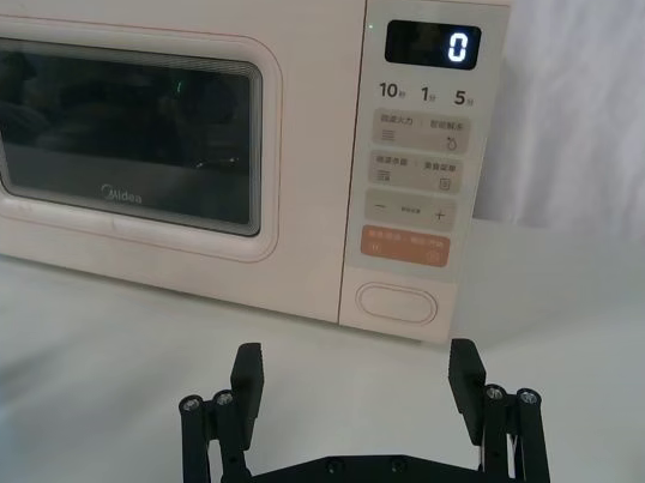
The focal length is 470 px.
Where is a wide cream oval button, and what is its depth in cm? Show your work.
Position in the image: (395, 301)
Edge pixels: (356, 296), (437, 310)
Apparent size = √((437 - 356)² + (310 - 296)²) = 82 px
Actual size ≈ 5.7 cm
Depth = focal length × actual size / apparent size = 470 × 5.7 / 82 = 32.7 cm
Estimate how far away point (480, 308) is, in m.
0.412
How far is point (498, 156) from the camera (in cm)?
64.7
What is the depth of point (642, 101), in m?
0.581
